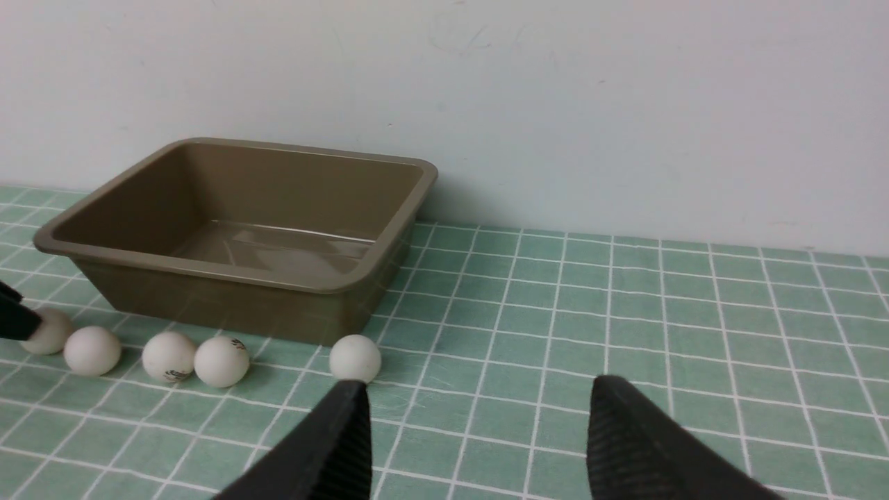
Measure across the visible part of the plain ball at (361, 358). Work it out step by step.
True span ≈ 4.0 cm
Endpoints: (329, 354), (381, 361)
Apparent span = sqrt((381 - 329)^2 + (361 - 354)^2) = 52 px
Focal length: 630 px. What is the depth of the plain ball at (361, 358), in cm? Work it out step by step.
Depth = focal length * true span / apparent span = 630 * 4.0 / 52 = 48.5 cm
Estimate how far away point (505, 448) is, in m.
0.446
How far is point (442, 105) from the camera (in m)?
0.634
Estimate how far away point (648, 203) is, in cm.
64.6
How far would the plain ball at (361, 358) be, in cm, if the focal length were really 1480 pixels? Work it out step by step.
Depth = focal length * true span / apparent span = 1480 * 4.0 / 52 = 113.8 cm
